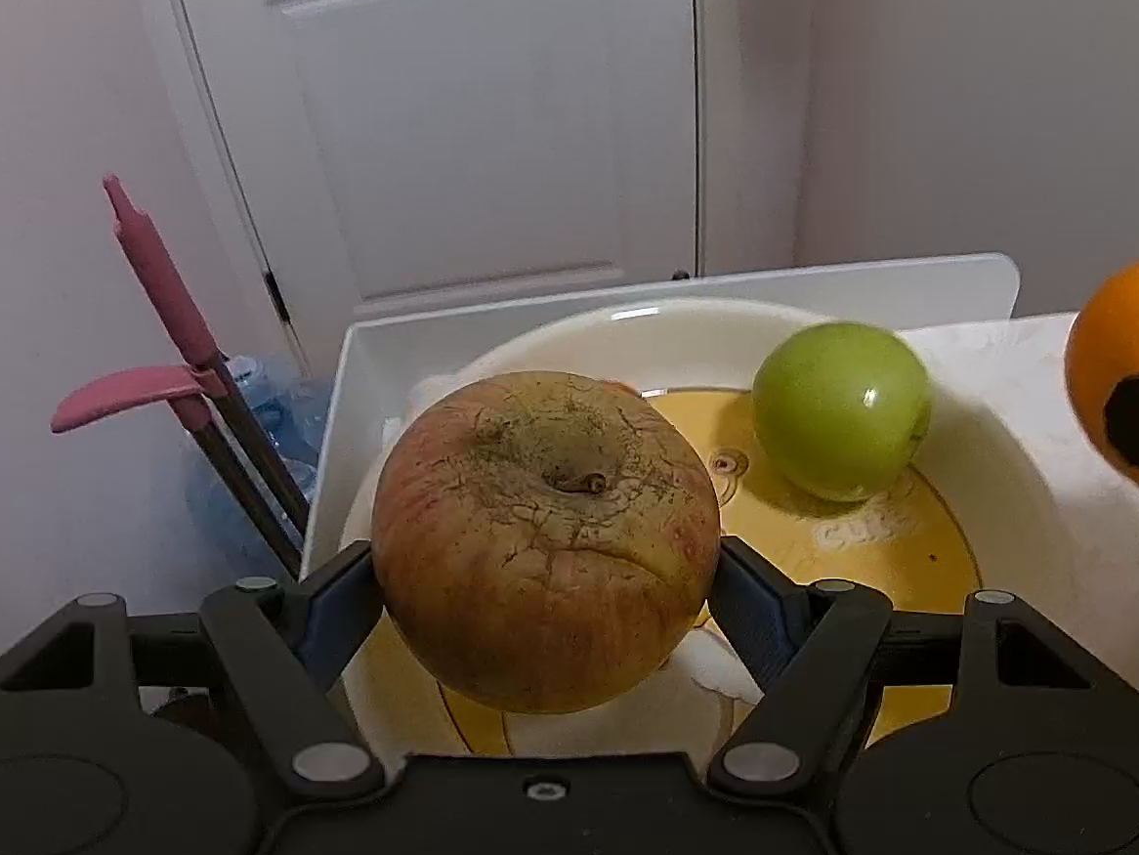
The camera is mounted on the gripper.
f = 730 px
(1) Of the tan apple at (543, 514) and the green apple at (841, 400), which sits deeper in the scene? Reply in plain English.
Solution: Of the tan apple at (543, 514) and the green apple at (841, 400), the one with the larger depth is the green apple.
(2) Find the true width of the tan apple at (543, 514). Report lengths in metres. No need to be exact. Reply in plain English.
Solution: From the image, the width of the tan apple at (543, 514) is estimated at 0.06 metres.
